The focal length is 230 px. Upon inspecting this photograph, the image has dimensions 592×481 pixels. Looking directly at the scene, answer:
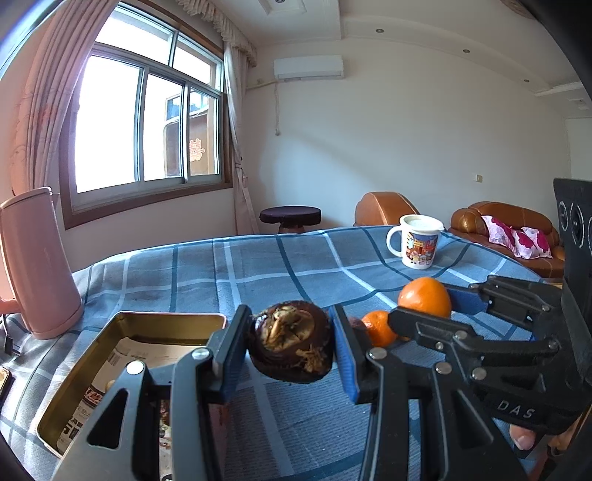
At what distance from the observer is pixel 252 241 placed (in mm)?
437

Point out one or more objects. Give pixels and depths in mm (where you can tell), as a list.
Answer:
- open gold tin (122, 329): 213 mm
- small mandarin (379, 326): 215 mm
- small brown fruit (357, 323)
- dark brown mangosteen (292, 342): 93 mm

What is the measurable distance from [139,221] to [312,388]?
137.5 cm

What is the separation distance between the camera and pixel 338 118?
6.967 ft

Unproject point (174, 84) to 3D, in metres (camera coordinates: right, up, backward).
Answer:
(-0.935, 1.366, -1.273)

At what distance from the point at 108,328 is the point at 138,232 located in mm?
1213

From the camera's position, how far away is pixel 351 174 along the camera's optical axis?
2.313 metres

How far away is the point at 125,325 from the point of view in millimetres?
216

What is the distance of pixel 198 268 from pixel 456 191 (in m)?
2.808

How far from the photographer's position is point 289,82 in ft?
6.768

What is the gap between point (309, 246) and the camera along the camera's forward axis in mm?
451

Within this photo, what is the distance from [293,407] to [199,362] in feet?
0.435

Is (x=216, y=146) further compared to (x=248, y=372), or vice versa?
(x=216, y=146)

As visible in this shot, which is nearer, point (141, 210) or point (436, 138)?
point (141, 210)

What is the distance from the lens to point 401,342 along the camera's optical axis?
0.226m

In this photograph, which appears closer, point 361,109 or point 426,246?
point 426,246

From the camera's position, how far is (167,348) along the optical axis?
0.222 m

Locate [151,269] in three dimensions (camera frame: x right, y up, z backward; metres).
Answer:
(-0.251, -0.030, -0.356)
